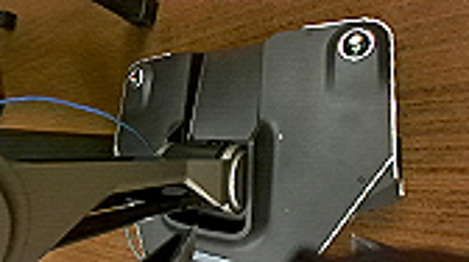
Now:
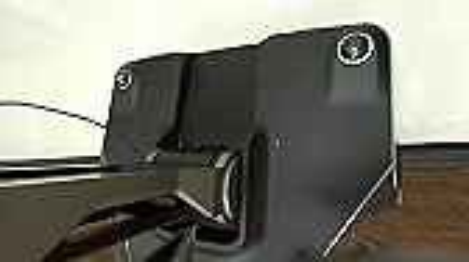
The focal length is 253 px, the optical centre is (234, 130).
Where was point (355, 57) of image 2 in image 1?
[357, 53]
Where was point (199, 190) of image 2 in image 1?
[207, 180]
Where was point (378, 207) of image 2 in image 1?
[379, 200]
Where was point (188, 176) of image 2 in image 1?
[196, 166]
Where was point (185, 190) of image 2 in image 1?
[193, 179]
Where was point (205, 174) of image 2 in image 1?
[212, 164]
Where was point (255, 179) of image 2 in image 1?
[260, 172]
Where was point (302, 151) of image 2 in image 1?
[305, 145]
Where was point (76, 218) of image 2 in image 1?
[95, 198]
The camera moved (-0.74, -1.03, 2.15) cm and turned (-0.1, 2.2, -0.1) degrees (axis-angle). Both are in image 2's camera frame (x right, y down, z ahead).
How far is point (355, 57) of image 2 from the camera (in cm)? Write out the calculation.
Same point in image 1: (357, 53)
Lens distortion: small
Corrected for the turn = (357, 53) rotated by (0.1, -2.2, 0.1) degrees = (345, 54)
Disparity in x = 345 - 355 = -10 px
Pixels from centre = 345 - 234 = 111 px
Depth = (focal length * move right - pixels from centre * move ahead) / disparity = (253 * (-0.74) - 111 * 2.15) / (-10) = (-187.22 - 238.65) / (-10) = -425.87 / (-10) = 42.6 cm
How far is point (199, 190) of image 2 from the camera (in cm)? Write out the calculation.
Same point in image 1: (207, 180)
Lens distortion: small
Corrected for the turn = (207, 180) rotated by (0.1, -2.2, 0.1) degrees = (197, 180)
Disparity in y = 180 - 190 = -10 px
Pixels from centre = 180 - 130 = 50 px
Depth = (focal length * move down - pixels from centre * move ahead) / disparity = (253 * (-1.03) - 50 * 2.15) / (-10) = (-260.59 - 107.5) / (-10) = -368.09 / (-10) = 36.8 cm
